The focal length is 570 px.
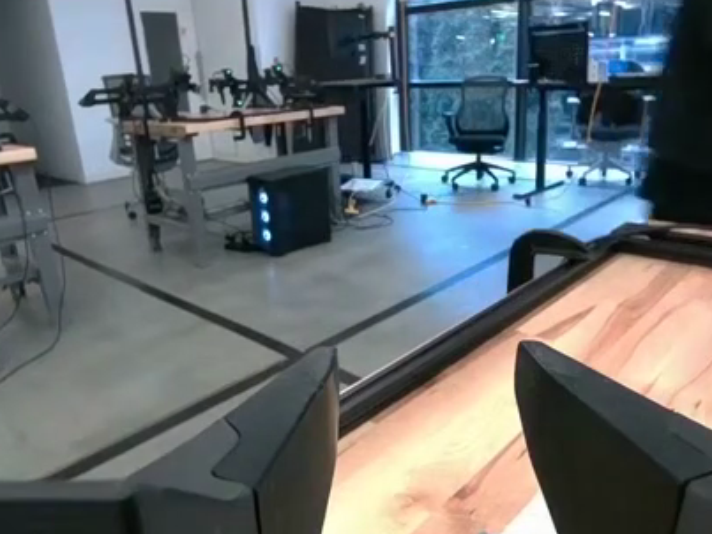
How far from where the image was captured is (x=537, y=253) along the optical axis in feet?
2.328

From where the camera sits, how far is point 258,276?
10.606ft

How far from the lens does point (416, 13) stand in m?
5.519

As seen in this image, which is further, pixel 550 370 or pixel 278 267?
pixel 278 267

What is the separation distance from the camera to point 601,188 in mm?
4741

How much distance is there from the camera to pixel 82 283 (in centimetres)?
329.2

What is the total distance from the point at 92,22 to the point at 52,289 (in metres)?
3.597

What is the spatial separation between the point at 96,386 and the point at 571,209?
3.394m

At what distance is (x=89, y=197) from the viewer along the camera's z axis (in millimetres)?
5369

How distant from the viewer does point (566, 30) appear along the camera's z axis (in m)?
3.875

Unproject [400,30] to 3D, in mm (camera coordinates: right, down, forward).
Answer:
(430, -2277, 5509)

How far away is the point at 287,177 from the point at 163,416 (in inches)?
71.26

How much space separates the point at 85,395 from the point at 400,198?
3160 millimetres

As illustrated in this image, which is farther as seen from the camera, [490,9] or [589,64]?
[490,9]

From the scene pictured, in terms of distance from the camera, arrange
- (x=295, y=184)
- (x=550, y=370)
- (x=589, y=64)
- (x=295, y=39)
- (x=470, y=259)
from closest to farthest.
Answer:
1. (x=550, y=370)
2. (x=470, y=259)
3. (x=295, y=184)
4. (x=589, y=64)
5. (x=295, y=39)

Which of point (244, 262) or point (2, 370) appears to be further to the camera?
point (244, 262)

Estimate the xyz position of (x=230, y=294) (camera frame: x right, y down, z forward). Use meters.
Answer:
(-0.650, 0.143, 2.999)

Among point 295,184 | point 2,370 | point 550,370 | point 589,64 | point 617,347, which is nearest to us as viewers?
point 550,370

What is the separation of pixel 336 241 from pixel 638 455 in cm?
371.9

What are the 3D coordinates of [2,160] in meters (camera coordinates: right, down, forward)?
(-1.470, -0.445, 2.406)

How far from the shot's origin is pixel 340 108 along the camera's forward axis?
3.580m

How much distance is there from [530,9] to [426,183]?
1720 mm

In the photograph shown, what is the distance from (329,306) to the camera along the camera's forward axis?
276.3 cm
